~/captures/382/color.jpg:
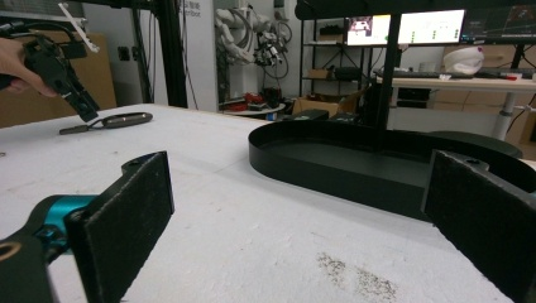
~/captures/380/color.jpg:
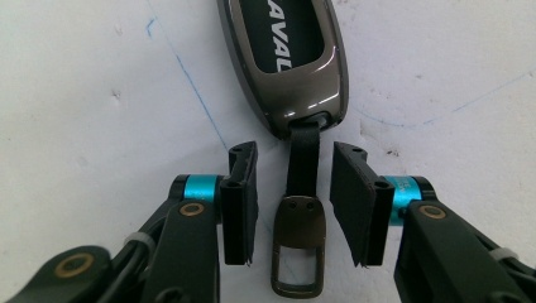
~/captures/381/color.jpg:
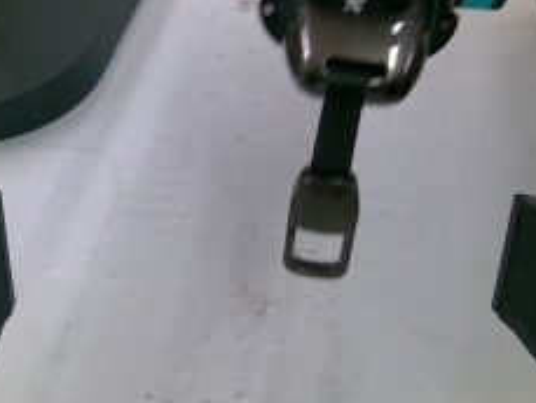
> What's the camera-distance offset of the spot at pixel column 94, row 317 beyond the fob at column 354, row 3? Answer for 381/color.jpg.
Approx. 0.09 meters
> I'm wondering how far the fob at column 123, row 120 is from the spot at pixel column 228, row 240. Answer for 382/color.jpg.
Approx. 0.40 meters
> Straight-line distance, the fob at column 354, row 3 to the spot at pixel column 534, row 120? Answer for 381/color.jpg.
Approx. 0.22 meters
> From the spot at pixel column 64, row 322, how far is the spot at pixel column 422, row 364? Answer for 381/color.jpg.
Approx. 0.16 meters
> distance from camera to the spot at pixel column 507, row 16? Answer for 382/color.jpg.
Approx. 1.36 meters
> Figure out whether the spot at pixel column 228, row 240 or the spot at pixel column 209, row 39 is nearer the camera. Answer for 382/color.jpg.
The spot at pixel column 228, row 240
